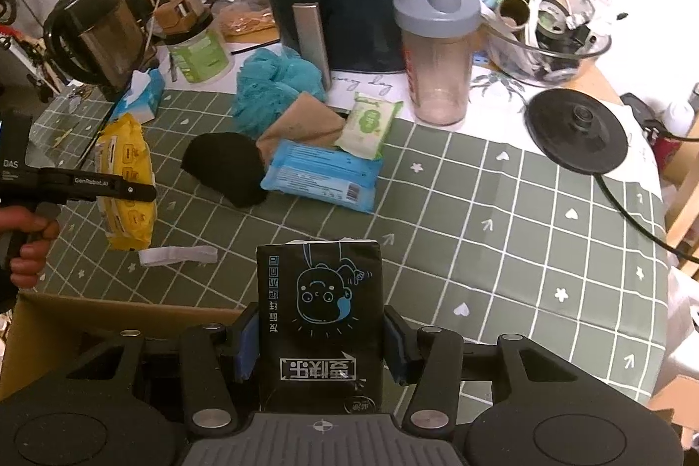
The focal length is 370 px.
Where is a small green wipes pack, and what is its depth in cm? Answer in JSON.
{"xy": [369, 123], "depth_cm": 42.6}
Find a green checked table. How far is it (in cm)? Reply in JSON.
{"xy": [499, 226], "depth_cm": 34.6}
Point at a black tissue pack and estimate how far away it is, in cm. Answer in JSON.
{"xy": [321, 301], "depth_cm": 12.5}
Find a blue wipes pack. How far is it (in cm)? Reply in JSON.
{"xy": [321, 176], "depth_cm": 40.2}
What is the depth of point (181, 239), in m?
0.426
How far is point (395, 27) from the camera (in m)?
0.421
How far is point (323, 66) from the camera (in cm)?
43.7
